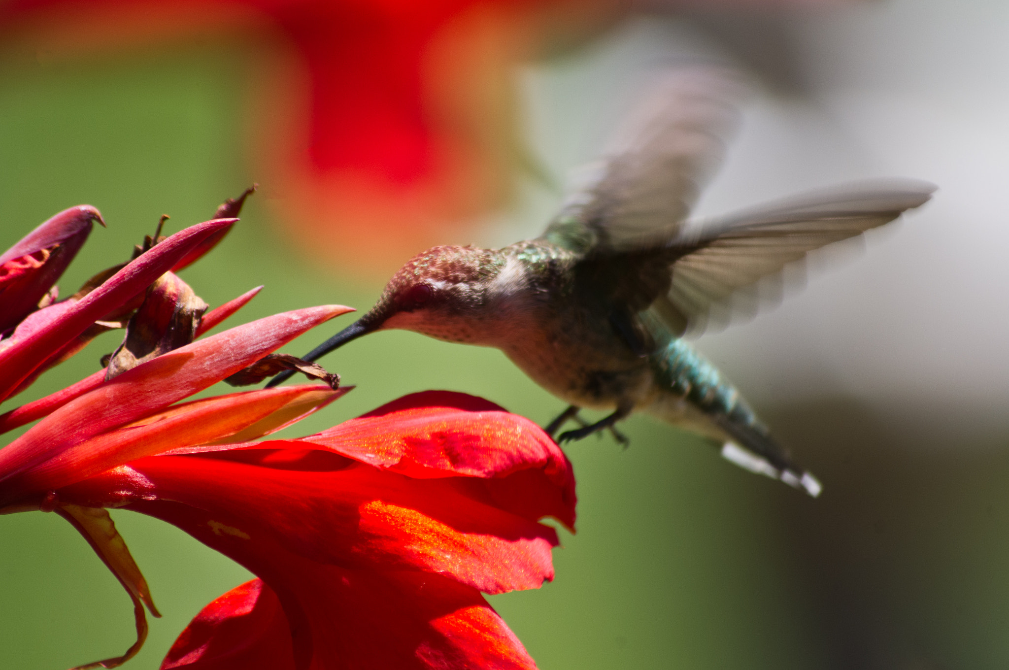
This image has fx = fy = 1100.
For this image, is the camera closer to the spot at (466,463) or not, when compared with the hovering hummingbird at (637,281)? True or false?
true
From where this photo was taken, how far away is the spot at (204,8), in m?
0.207
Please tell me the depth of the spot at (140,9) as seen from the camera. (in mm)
200
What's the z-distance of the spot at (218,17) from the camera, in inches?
8.3
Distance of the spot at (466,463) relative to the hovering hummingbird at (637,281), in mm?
59
